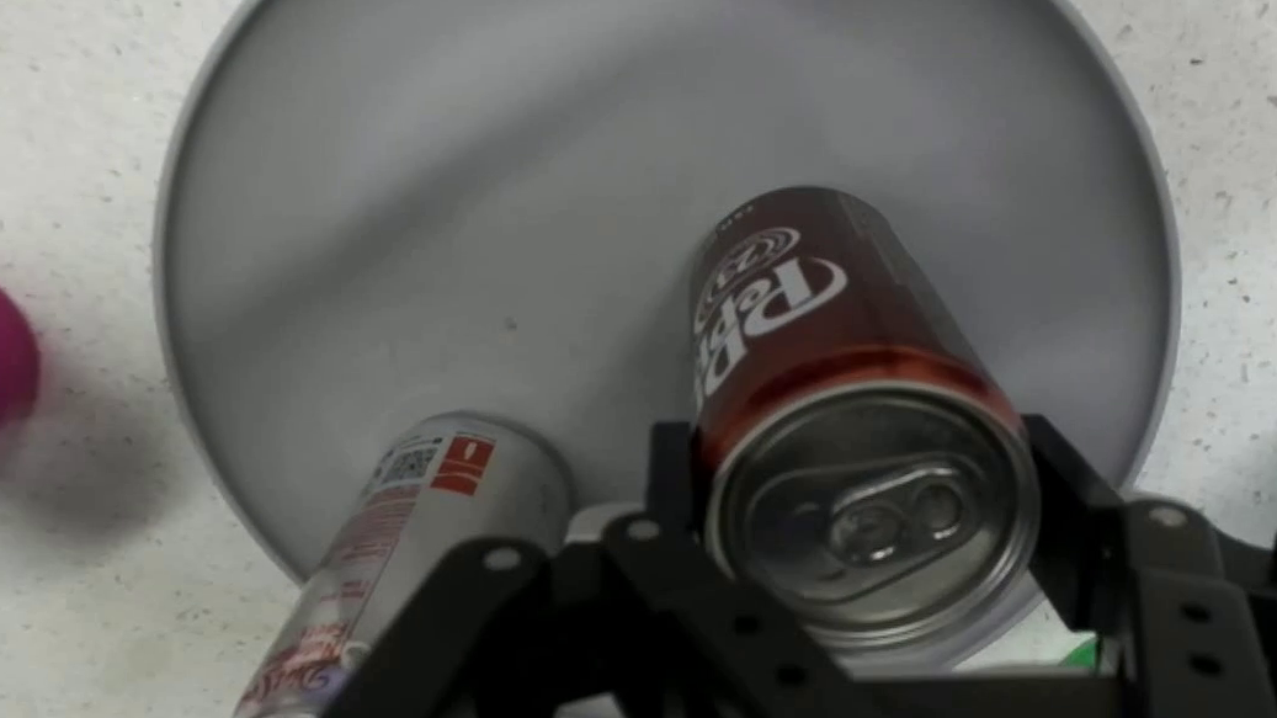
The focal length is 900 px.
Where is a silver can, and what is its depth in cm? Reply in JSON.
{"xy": [379, 567], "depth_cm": 20.2}
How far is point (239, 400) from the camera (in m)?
0.255
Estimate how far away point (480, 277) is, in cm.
24.1
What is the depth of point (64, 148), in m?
0.233
